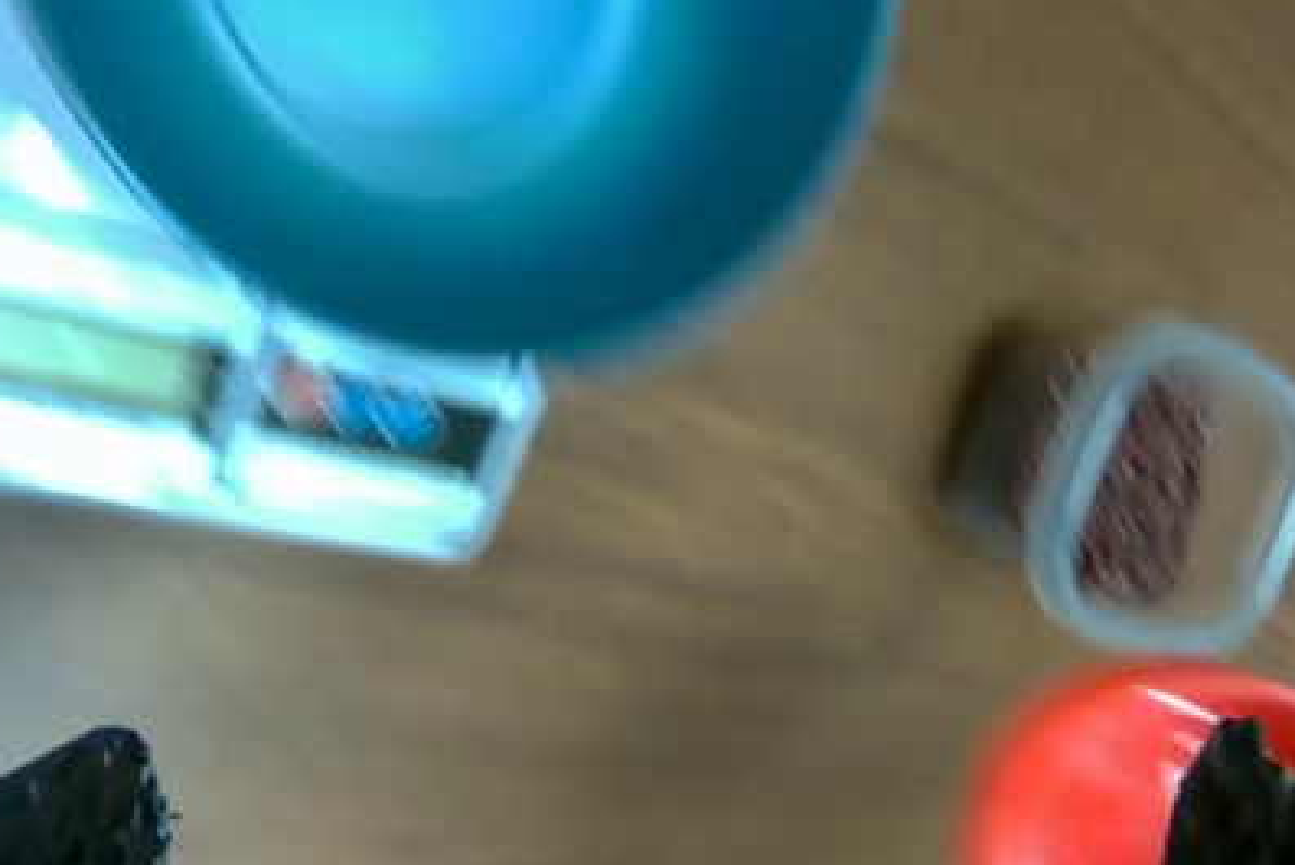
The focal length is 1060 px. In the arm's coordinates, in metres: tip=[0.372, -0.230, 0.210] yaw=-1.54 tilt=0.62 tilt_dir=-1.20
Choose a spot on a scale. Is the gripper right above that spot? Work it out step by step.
Scale: pixel (66, 367)
Where the gripper would land: (220, 377)
Offset right in the image ≈ -0.032 m
Offset up in the image ≈ 0.005 m
Image right, in the arm's axes = (cos(yaw), sin(yaw)) = (cos(-1.54), sin(-1.54)) = (0.031, -1.000)
Image up, in the arm's axes = (-sin(yaw), cos(yaw)) = (1.000, 0.031)
Move = offset right × image right + offset up × image up = -0.032 × (0.031, -1.000) + 0.005 × (1.000, 0.031) = (0.004, 0.032) m
Goal = tip + move = (0.372, -0.230) + (0.004, 0.032) = (0.376, -0.198) m
Distance to move = √(0.004² + 0.032²) = 0.032 m
Lined up (within 0.02 m)? 0.032 ≥ 0.02, so no
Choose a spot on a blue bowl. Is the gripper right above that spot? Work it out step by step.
Blue bowl: pixel (471, 60)
Where the gripper would land: (220, 377)
Offset right in the image ≈ 0.056 m
Offset up in the image ≈ 0.073 m
Image right, in the arm's axes = (cos(yaw), sin(yaw)) = (cos(-1.54), sin(-1.54)) = (0.031, -1.000)
Image up, in the arm's axes = (-sin(yaw), cos(yaw)) = (1.000, 0.031)
Move = offset right × image right + offset up × image up = 0.056 × (0.031, -1.000) + 0.073 × (1.000, 0.031) = (0.075, -0.054) m
Goal = tip + move = (0.372, -0.230) + (0.075, -0.054) = (0.447, -0.284) m
Distance to move = √(0.075² + (-0.054)²) = 0.092 m
Lined up (within 0.02 m)? 0.092 ≥ 0.02, so no
